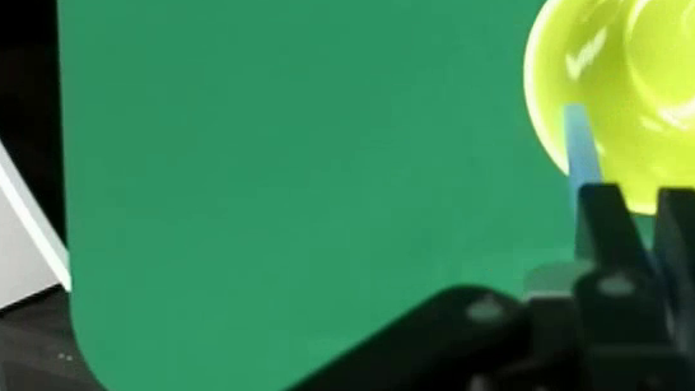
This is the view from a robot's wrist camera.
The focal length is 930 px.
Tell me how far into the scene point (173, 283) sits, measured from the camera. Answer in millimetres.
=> Point (173, 283) sits about 592 mm away.
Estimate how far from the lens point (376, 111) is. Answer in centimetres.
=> It's 47 cm away.
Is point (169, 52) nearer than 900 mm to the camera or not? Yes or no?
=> Yes.
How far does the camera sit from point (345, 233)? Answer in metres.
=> That's 0.50 m.
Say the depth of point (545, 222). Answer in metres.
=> It's about 0.42 m away.
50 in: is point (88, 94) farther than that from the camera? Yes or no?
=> No.
